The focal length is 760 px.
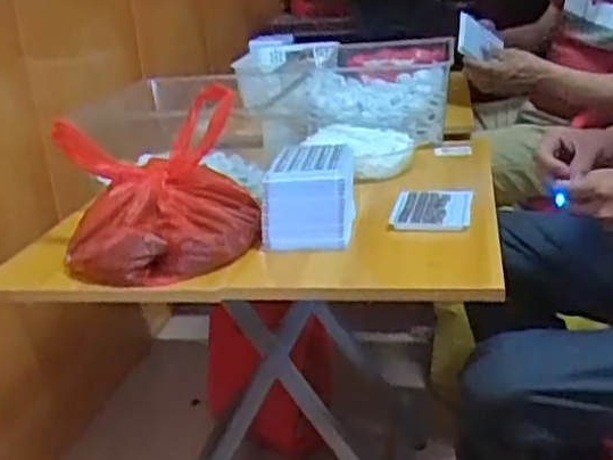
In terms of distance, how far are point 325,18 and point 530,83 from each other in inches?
46.11

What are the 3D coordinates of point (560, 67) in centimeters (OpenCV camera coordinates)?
(47.0, -30.1, 139.9)

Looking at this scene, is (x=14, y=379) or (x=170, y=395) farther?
(x=170, y=395)

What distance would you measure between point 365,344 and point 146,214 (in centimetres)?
87.3

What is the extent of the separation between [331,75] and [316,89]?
0.10 m

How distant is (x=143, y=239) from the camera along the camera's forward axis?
2.748 ft

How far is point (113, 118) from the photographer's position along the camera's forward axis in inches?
47.78

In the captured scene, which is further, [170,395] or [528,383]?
[170,395]

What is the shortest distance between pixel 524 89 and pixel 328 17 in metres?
1.15

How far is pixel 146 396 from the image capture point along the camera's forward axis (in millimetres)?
1430

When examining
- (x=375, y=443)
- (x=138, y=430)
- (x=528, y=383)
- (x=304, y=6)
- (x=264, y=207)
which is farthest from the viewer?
(x=304, y=6)

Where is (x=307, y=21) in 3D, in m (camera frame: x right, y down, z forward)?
(0.004, -0.726, 2.644)

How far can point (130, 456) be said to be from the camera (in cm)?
143.0

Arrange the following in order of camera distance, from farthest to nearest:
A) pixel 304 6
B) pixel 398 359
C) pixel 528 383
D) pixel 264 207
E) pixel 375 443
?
1. pixel 304 6
2. pixel 398 359
3. pixel 375 443
4. pixel 264 207
5. pixel 528 383

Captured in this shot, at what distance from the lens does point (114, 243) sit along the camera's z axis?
0.87 metres

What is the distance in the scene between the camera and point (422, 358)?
65.65 inches

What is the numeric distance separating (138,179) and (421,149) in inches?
19.46

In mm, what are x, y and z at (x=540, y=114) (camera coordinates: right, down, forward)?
(468, -231, 1508)

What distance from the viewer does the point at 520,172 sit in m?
1.41

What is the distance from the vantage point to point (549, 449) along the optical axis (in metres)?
0.79

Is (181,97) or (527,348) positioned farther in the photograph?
(181,97)

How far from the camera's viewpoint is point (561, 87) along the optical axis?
4.636 ft

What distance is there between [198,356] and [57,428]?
0.29 m
